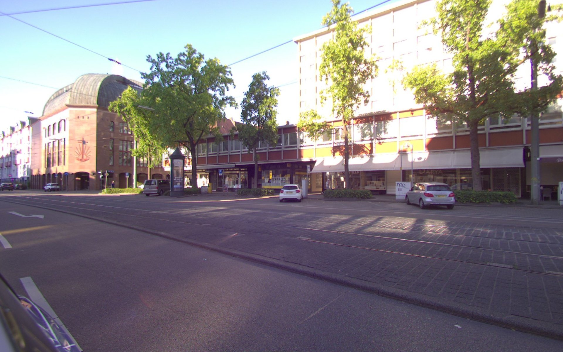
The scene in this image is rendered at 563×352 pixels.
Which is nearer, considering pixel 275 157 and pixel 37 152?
pixel 275 157

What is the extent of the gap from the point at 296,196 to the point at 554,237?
17094mm

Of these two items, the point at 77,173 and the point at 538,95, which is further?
the point at 77,173

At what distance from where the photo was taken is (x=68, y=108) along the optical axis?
5668 cm

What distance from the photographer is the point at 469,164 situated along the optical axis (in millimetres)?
22853

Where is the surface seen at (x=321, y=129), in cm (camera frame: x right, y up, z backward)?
(406, 397, -2654)

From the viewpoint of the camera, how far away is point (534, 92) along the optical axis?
16.5m

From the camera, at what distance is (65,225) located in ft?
32.9

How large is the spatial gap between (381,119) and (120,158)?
2429 inches

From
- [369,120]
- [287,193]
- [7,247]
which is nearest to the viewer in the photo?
[7,247]

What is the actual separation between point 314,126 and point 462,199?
1237 cm

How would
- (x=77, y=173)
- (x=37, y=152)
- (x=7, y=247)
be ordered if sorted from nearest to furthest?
(x=7, y=247), (x=77, y=173), (x=37, y=152)

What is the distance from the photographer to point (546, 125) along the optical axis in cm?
2096

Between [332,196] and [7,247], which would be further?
[332,196]

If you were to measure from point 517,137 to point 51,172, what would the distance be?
78865mm

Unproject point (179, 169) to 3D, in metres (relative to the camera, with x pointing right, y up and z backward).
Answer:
(-10.72, 0.60, -32.26)

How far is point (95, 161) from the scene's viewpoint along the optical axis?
57.2 meters

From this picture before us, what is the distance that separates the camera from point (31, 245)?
6797 millimetres

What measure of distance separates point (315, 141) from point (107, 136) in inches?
1920

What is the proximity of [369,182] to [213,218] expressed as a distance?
2384cm

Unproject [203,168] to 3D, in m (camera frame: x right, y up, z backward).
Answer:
(-10.94, 0.99, -43.79)

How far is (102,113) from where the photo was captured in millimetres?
58521

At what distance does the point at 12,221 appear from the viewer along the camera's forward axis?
36.7 ft
